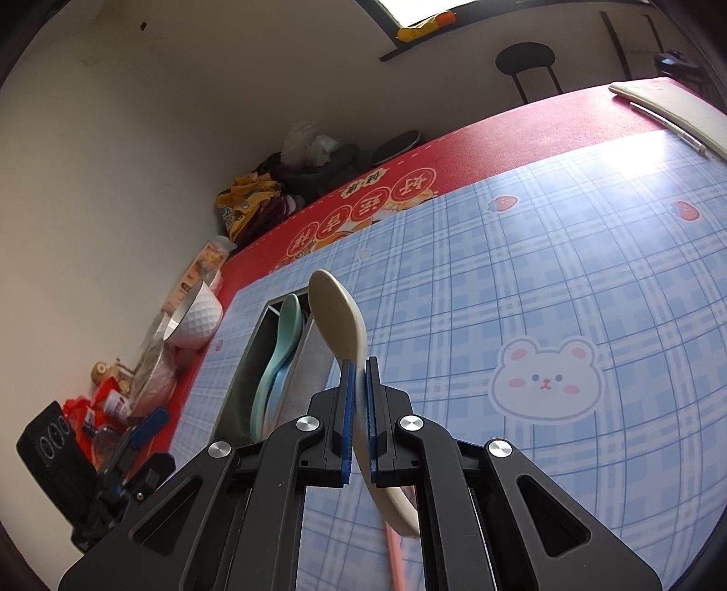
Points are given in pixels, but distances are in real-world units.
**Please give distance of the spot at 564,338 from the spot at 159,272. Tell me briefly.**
~100.7 centimeters

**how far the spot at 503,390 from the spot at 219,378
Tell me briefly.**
36.9 centimeters

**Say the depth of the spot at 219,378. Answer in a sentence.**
It's roughly 36.4 centimeters from the lens.

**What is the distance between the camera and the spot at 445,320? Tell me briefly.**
19.4 centimeters.

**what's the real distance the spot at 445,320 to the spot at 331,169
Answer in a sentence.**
It's about 93.4 centimeters.

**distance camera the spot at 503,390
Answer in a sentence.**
It's about 13.8 centimeters away.

